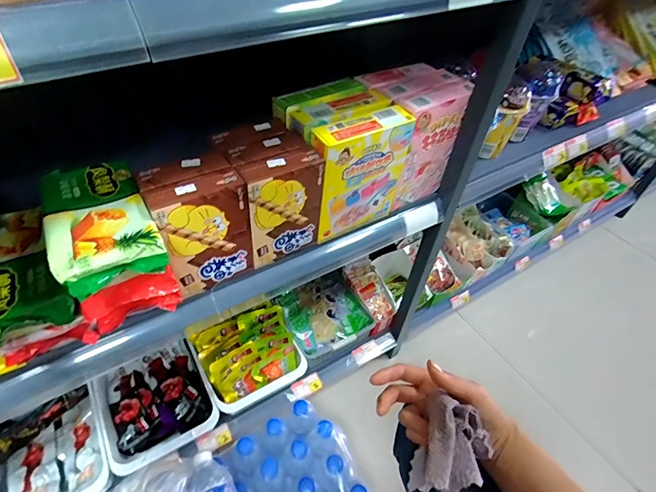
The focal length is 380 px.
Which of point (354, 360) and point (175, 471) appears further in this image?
point (354, 360)

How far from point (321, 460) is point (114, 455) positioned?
1.292 feet

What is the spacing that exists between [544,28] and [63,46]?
1073 millimetres

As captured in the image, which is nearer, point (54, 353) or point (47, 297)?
point (47, 297)

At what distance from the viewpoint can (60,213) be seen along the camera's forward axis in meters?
0.39

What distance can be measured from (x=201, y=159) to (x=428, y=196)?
40.0cm

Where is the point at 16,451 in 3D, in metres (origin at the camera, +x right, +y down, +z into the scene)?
(-0.617, 0.405, 0.729)

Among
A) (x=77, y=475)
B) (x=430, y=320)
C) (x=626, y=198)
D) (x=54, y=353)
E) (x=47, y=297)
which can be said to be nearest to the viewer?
(x=47, y=297)

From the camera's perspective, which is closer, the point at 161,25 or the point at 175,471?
the point at 161,25

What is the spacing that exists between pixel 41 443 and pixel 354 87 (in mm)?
898

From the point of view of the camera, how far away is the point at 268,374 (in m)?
0.80

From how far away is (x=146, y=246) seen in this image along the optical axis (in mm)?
370

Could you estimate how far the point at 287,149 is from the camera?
0.47 metres

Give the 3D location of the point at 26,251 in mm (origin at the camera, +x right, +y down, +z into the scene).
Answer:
(-340, 7, 417)

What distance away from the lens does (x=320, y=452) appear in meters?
0.77

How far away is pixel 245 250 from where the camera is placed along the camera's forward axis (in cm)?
50.1

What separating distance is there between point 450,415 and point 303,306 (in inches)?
23.39

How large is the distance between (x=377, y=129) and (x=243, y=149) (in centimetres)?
16.9

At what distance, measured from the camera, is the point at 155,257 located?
0.37 meters

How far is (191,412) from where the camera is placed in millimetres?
758

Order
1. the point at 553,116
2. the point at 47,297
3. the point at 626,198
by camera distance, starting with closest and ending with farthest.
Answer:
1. the point at 47,297
2. the point at 553,116
3. the point at 626,198

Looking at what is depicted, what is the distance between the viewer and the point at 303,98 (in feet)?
1.73

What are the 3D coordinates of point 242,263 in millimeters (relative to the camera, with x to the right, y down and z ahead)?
(-117, 23, 513)
